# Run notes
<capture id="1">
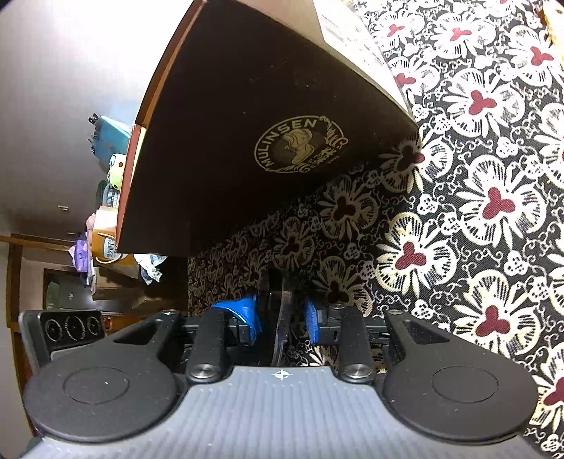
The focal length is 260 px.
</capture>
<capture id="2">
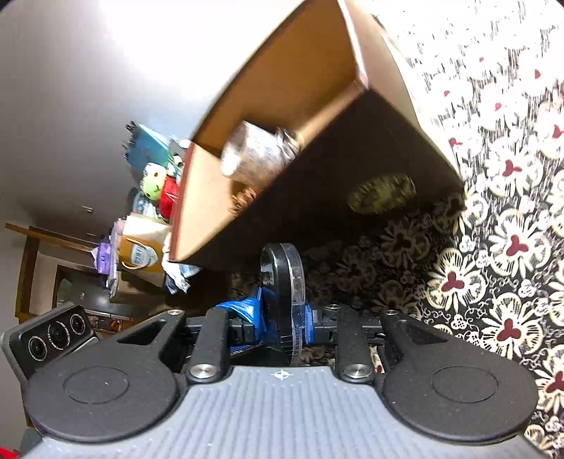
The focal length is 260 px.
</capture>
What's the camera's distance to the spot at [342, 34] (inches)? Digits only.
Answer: 8.2
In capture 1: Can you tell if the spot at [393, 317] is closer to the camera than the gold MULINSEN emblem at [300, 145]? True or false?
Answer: True
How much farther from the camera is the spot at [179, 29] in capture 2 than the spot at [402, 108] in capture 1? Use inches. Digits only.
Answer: 14.7
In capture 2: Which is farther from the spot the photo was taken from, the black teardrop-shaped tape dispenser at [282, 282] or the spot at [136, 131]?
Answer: spot at [136, 131]
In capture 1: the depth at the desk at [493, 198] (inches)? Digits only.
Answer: 3.4
